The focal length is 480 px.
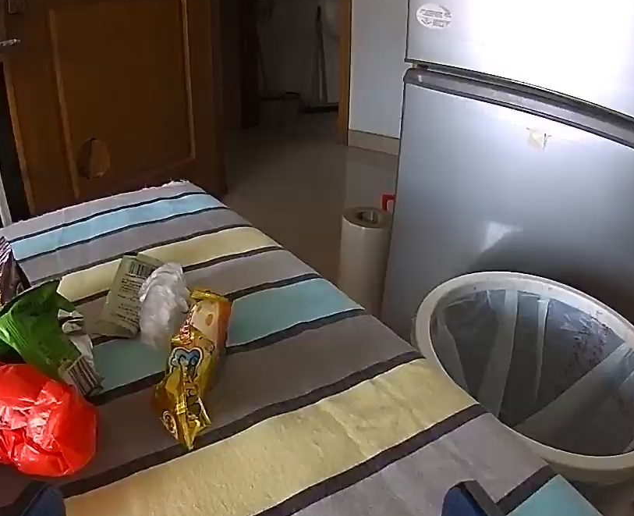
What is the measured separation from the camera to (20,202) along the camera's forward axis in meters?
1.142

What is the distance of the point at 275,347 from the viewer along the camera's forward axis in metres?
0.269

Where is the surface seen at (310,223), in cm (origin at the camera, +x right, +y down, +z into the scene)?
(-2.1, -12.3, 171.8)

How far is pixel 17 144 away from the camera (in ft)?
3.493

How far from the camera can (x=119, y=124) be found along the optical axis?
1.341 meters

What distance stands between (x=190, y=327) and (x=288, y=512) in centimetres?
11.3

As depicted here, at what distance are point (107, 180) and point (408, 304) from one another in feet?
3.184

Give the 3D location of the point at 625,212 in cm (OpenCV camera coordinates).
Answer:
(47.8, -9.2, 63.4)

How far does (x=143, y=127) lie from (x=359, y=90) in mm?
1501

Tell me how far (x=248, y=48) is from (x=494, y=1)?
8.498 ft

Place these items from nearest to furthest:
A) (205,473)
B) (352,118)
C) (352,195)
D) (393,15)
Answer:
(205,473) < (352,195) < (393,15) < (352,118)

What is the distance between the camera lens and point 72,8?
1.063 m

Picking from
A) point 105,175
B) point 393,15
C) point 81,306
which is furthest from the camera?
point 393,15

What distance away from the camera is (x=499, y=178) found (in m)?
0.732

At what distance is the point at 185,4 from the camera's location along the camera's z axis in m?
1.412

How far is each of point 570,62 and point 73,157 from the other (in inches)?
48.26

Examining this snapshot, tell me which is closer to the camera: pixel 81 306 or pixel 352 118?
pixel 81 306

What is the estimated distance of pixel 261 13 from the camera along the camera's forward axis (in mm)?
3061

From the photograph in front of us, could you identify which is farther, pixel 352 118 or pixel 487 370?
pixel 352 118

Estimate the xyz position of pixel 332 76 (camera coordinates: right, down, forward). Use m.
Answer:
(0.155, -1.477, 3.693)

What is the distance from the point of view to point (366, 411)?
22.7 cm

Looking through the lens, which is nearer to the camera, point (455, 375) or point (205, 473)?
point (205, 473)

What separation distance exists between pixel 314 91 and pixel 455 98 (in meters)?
3.227
